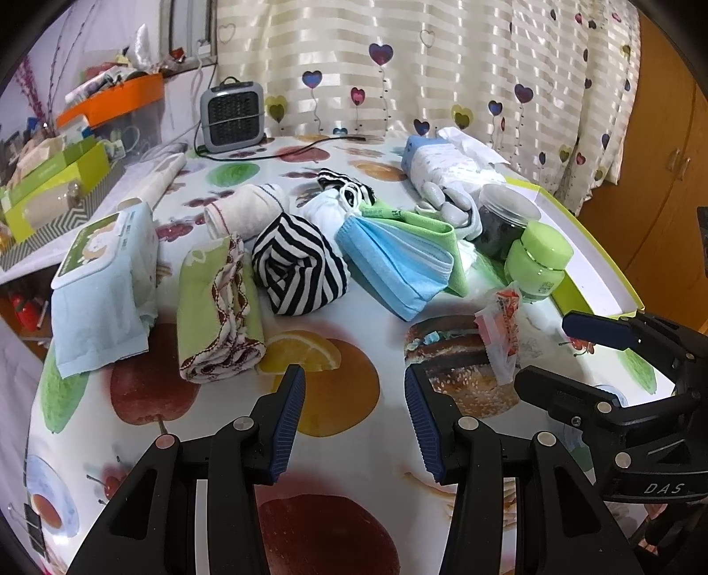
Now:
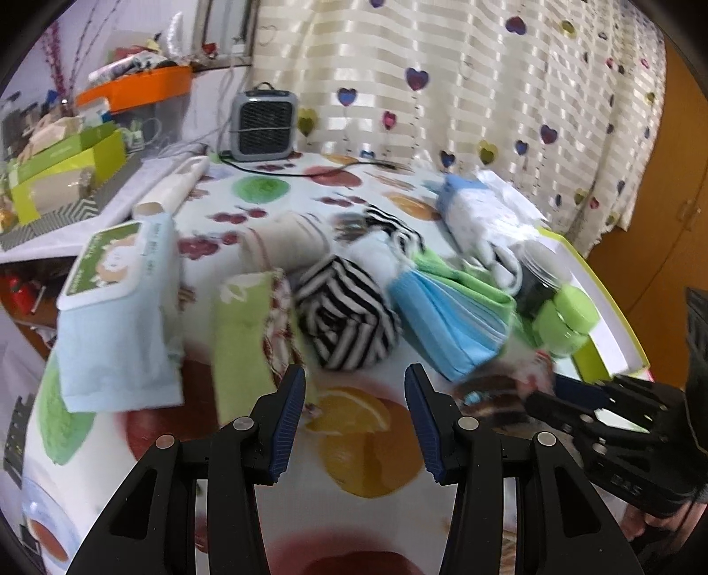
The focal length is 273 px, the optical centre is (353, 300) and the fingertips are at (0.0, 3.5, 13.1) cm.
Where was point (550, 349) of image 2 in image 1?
[520, 287]
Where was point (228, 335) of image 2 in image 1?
[189, 291]
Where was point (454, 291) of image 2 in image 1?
[396, 229]
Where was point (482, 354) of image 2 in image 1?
[431, 287]
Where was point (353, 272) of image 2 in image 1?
[297, 224]
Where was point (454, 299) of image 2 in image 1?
[396, 237]
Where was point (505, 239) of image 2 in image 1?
[463, 184]
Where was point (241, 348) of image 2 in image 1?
[199, 300]
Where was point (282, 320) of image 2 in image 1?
[232, 270]
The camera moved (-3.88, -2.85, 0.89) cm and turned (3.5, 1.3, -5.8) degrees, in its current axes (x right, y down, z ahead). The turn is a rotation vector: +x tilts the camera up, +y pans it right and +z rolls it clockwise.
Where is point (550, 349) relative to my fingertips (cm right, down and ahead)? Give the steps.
Same point in image 1: (520, 287)
Lens distortion: too large to triangulate
Estimated depth ≈ 20.8 cm
Right of the camera ≈ 18.8 cm
Down from the camera ≈ 4.7 cm
From the fingertips = (right, down, depth) - fingertips = (18.8, 4.7, 20.8) - (0.0, 3.5, 13.1) = (18.8, 1.2, 7.7) cm
Between the fingers? no
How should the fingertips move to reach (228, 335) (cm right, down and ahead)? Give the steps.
Same point in image 1: (189, 291)
Lens distortion: too large to triangulate
Estimated depth ≈ 14.6 cm
Right of the camera ≈ -7.2 cm
Down from the camera ≈ 2.0 cm
From the fingertips = (right, down, depth) - fingertips = (-7.2, 2.0, 14.6) - (0.0, 3.5, 13.1) = (-7.2, -1.5, 1.5) cm
Between the fingers? no
